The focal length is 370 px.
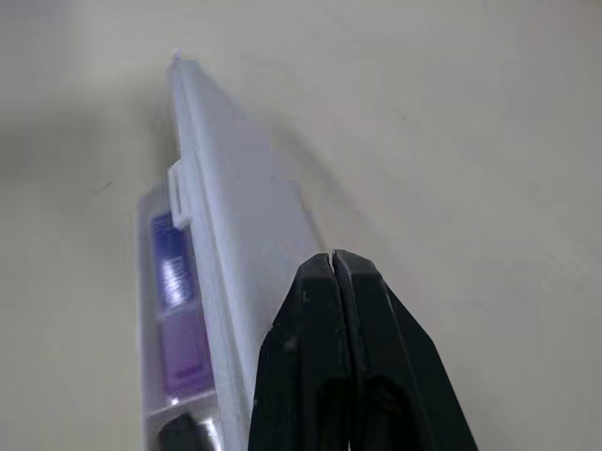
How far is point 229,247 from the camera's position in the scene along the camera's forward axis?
0.353 ft

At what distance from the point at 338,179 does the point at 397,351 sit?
18.4 cm

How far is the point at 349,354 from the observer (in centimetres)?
6.3

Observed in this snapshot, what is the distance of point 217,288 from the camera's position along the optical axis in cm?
10.2

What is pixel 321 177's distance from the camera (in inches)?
9.45

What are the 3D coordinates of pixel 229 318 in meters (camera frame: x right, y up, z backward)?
(-0.017, -0.024, -0.094)

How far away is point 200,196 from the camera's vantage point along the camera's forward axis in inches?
4.97

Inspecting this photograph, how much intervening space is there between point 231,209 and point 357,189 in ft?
0.41

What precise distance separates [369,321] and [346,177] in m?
0.18

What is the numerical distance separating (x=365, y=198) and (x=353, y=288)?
162mm

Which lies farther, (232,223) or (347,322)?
(232,223)

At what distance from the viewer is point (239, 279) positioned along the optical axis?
100mm

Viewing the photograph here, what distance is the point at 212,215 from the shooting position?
117 millimetres

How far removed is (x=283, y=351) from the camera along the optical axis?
0.208 feet

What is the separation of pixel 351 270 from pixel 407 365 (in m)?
0.02

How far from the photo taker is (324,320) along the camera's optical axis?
67 millimetres

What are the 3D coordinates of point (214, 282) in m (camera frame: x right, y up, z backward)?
(-0.023, -0.016, -0.105)

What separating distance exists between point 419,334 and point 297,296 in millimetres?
23

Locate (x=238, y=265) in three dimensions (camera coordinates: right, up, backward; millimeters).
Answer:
(-16, -11, -104)
